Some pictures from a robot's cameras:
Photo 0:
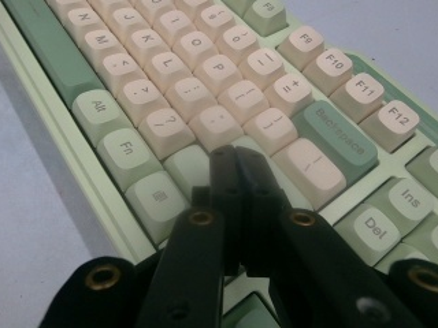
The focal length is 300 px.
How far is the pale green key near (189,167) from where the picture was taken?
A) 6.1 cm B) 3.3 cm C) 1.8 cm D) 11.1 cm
D)
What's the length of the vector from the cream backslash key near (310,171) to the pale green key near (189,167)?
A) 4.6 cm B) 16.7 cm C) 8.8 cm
A)
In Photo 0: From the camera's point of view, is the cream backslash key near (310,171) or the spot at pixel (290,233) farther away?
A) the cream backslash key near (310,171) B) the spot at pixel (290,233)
A)
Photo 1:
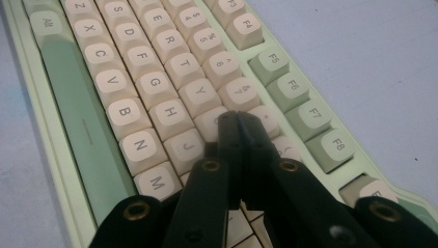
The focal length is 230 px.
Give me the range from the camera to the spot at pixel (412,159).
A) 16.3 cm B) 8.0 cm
A)
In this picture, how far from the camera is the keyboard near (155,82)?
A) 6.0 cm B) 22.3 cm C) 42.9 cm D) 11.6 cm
D)
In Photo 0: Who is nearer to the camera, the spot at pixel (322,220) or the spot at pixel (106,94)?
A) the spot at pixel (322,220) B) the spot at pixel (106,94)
A)
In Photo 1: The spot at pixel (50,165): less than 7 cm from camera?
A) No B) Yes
A)
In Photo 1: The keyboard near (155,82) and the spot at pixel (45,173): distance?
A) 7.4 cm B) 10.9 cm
A)
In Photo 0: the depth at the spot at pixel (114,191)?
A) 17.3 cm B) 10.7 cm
B)
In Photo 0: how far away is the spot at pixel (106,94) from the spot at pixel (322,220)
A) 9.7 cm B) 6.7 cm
A)
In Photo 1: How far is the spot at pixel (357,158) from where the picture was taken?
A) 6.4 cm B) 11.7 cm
B)
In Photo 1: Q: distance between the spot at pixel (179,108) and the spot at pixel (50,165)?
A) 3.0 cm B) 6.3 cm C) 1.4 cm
B)
